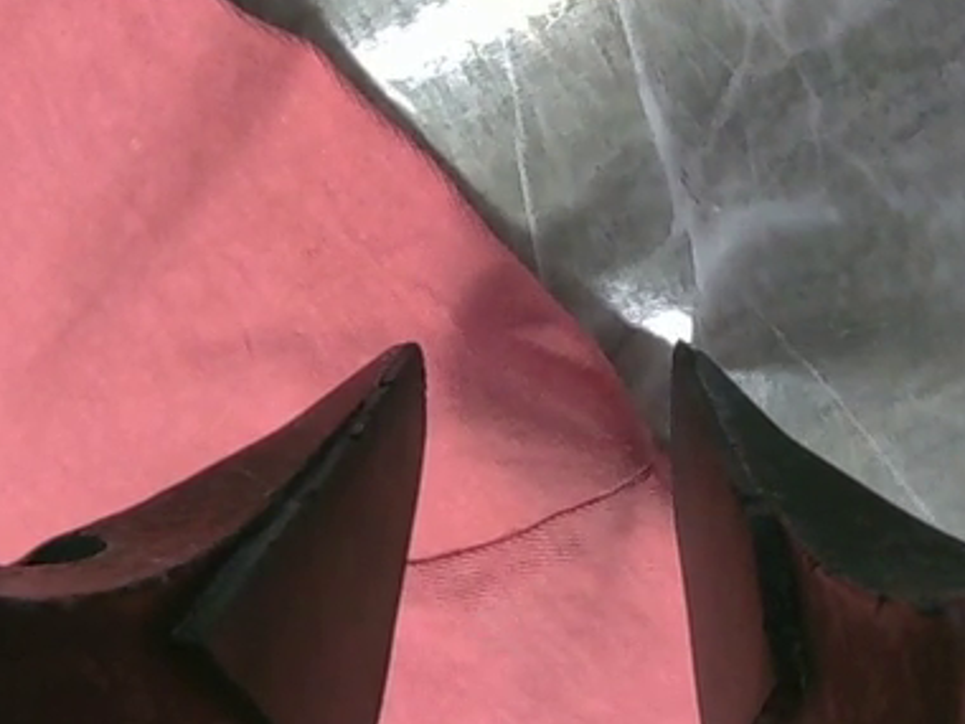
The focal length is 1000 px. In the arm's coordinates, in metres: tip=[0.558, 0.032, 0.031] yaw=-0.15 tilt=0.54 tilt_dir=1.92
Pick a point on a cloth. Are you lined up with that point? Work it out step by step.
Cloth: at (82, 224)
Where the gripper would land: (558, 347)
Offset right in the picture: about -0.088 m
Offset up in the picture: about 0.011 m
Picture right, in the arm's axes = (cos(yaw), sin(yaw)) = (cos(-0.15), sin(-0.15)) = (0.989, -0.149)
Picture up, in the arm's axes = (-sin(yaw), cos(yaw)) = (0.149, 0.989)
Move = offset right * picture right + offset up * picture up = -0.088 * (0.989, -0.149) + 0.011 * (0.149, 0.989) = (-0.085, 0.024) m
New position = tip + move = (0.558, 0.032) + (-0.085, 0.024) = (0.473, 0.056) m
Length of the move = sqrt((-0.085)^2 + 0.024^2) = 0.088 m
Lined up (within 0.02 m)? 0.088 >= 0.02, so no
